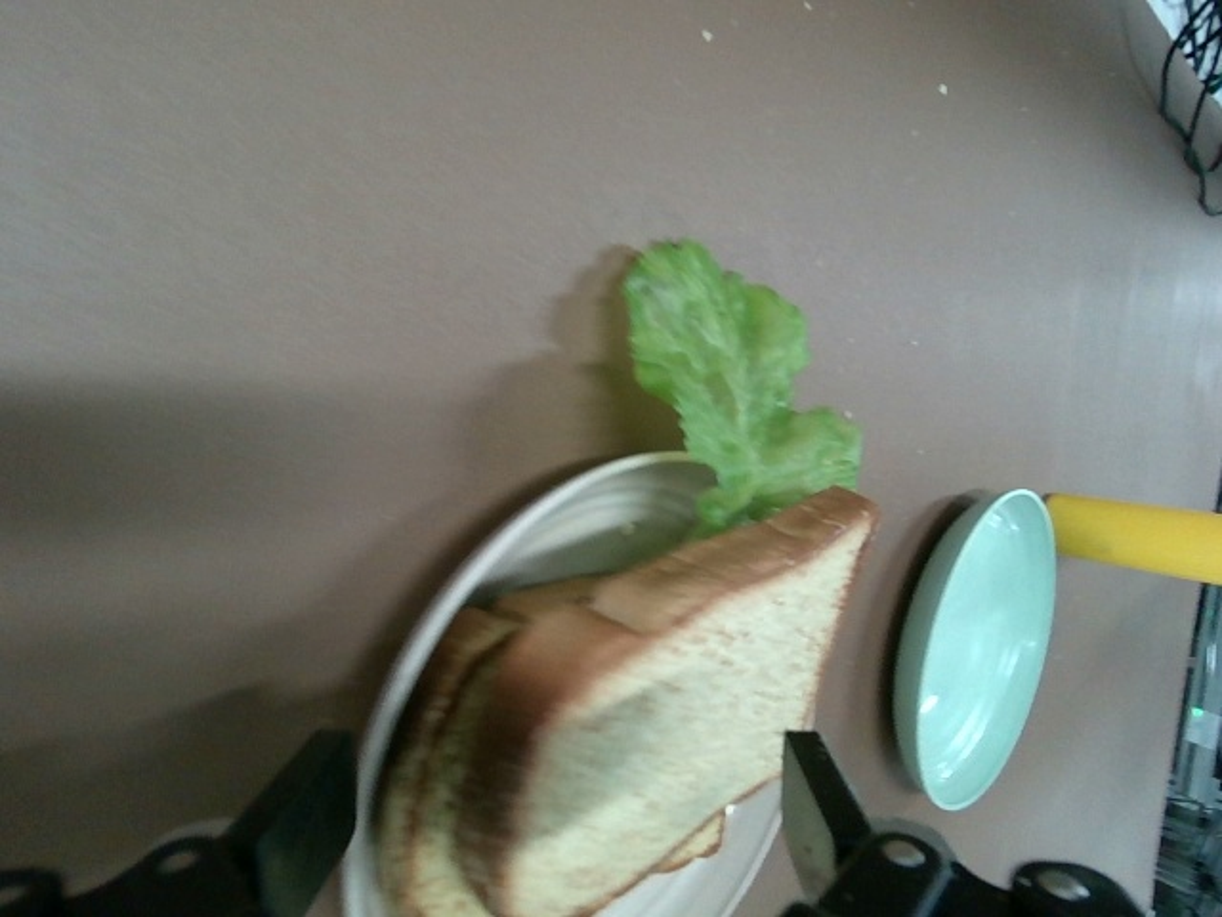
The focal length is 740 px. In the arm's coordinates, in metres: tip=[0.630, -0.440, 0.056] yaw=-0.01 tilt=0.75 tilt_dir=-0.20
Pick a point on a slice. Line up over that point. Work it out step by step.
Slice: pixel (604, 753)
Spot straight below the gripper: (554, 735)
Offset right in the image ≈ 0.015 m
Offset up in the image ≈ -0.012 m
Image right, in the arm's axes = (cos(yaw), sin(yaw)) = (cos(-0.01), sin(-0.01)) = (1.000, -0.010)
Image up, in the arm's axes = (-sin(yaw), cos(yaw)) = (0.010, 1.000)
Move = offset right * image right + offset up * image up = 0.015 * (1.000, -0.010) + (-0.012) * (0.010, 1.000) = (0.015, -0.012) m
New position = tip + move = (0.630, -0.440) + (0.015, -0.012) = (0.645, -0.452) m
Length of the move = sqrt(0.015^2 + (-0.012)^2) = 0.019 m
Lined up to begin with (within 0.02 m)? 0.019 < 0.02, so yes
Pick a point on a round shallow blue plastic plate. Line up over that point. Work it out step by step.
Round shallow blue plastic plate: pixel (974, 640)
Spot straight below the gripper: (554, 735)
Offset right in the image ≈ 0.386 m
Offset up in the image ≈ -0.126 m (as if seen from straight overhead; perspective puts the point's pixel above the landing spot)
Image right, in the arm's axes = (cos(yaw), sin(yaw)) = (cos(-0.01), sin(-0.01)) = (1.000, -0.010)
Image up, in the arm's axes = (-sin(yaw), cos(yaw)) = (0.010, 1.000)
Move = offset right * image right + offset up * image up = 0.386 * (1.000, -0.010) + (-0.126) * (0.010, 1.000) = (0.385, -0.130) m
New position = tip + move = (0.630, -0.440) + (0.385, -0.130) = (1.015, -0.570) m
Length of the move = sqrt(0.385^2 + (-0.130)^2) = 0.406 m
Lined up to begin with (within 0.02 m)? 0.406 >= 0.02, so no
